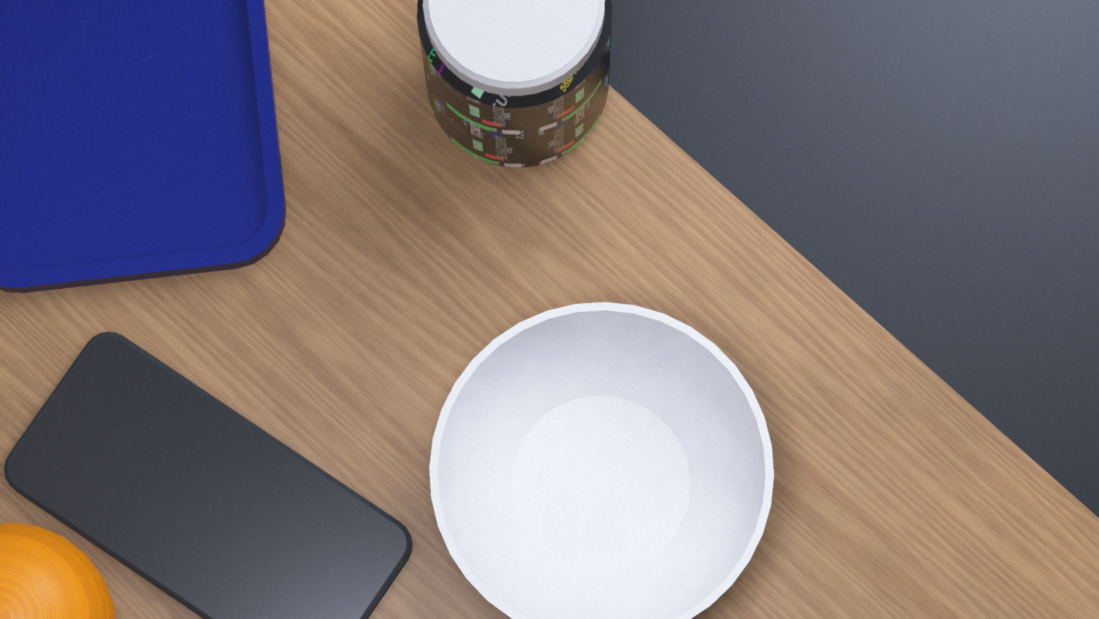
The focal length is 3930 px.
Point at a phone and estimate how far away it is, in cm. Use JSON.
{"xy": [201, 495], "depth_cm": 146.7}
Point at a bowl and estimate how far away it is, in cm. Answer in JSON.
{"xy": [601, 467], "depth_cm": 147.3}
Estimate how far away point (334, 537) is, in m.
1.464
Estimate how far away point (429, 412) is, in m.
1.481
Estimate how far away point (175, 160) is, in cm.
149.6
